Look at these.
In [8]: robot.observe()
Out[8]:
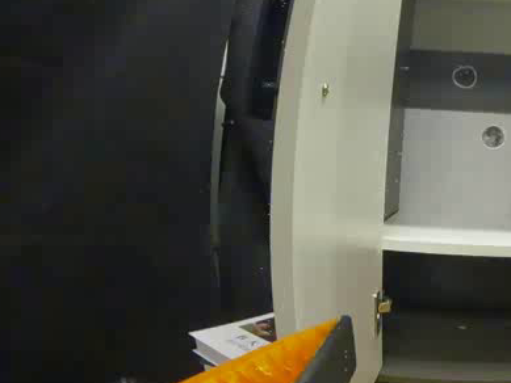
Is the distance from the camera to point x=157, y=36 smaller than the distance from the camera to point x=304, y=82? No
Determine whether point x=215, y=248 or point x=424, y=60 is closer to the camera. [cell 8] Point x=424, y=60
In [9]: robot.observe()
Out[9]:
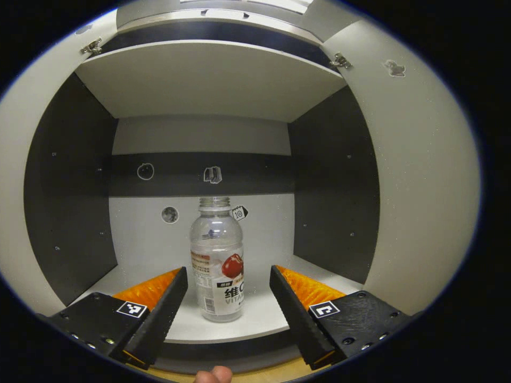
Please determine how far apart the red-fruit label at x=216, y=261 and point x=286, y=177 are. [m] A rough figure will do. 0.33 metres
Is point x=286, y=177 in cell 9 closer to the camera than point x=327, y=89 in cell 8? No
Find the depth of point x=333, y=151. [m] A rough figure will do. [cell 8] 0.27 metres
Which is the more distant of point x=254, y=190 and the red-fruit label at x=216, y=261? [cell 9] Point x=254, y=190
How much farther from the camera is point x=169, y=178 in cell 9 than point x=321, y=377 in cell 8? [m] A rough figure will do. 0.21 metres
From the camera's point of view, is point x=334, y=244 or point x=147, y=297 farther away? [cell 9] Point x=334, y=244
